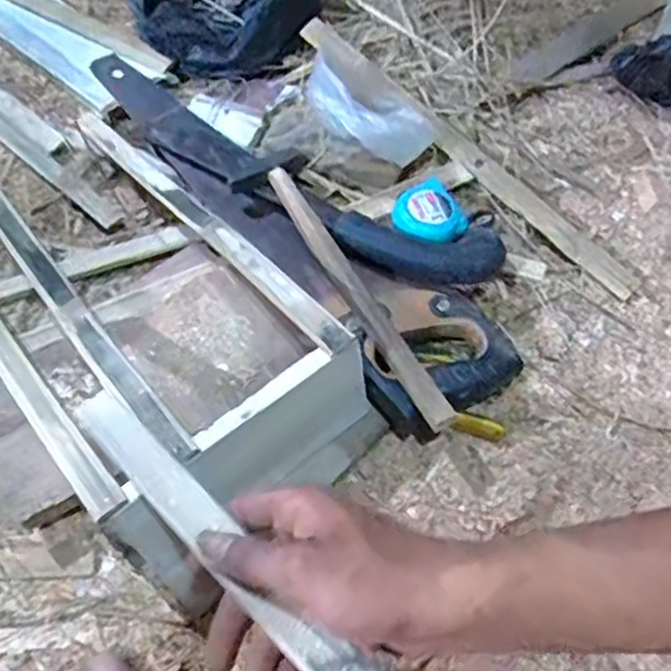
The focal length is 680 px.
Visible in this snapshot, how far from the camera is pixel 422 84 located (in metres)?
0.68

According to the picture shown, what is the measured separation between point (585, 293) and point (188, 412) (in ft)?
1.25

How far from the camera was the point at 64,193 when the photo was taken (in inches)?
25.07

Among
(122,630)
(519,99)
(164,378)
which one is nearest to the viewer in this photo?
(122,630)

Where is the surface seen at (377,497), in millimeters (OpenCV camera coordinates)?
(32, 121, 512)

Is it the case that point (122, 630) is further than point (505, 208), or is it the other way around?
point (505, 208)

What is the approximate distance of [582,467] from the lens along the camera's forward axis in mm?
546

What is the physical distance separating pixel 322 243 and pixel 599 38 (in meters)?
0.49

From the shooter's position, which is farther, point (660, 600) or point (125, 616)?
point (125, 616)

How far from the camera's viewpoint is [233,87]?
0.69 metres

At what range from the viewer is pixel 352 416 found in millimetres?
529

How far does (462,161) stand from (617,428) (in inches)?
11.01

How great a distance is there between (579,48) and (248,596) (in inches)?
28.65

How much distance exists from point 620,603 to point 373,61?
0.55m

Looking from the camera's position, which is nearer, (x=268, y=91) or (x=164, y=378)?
(x=164, y=378)

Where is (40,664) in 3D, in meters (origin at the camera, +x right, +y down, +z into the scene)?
(-0.194, 0.217, 0.450)

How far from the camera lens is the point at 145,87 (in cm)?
67.6

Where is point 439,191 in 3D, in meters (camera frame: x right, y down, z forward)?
(0.091, -0.126, 0.595)

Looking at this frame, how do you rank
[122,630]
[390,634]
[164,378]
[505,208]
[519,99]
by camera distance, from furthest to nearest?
[519,99] → [505,208] → [164,378] → [122,630] → [390,634]

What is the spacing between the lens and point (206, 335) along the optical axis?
51.8cm

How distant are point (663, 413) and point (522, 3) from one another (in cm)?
54.6

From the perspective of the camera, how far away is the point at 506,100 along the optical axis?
2.358 ft

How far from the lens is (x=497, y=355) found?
0.52 metres
